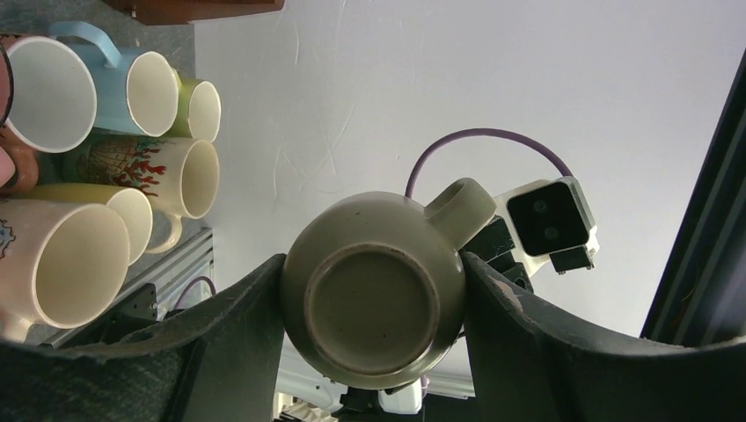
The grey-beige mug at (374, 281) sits 0.039 m from the gripper's fingertips.
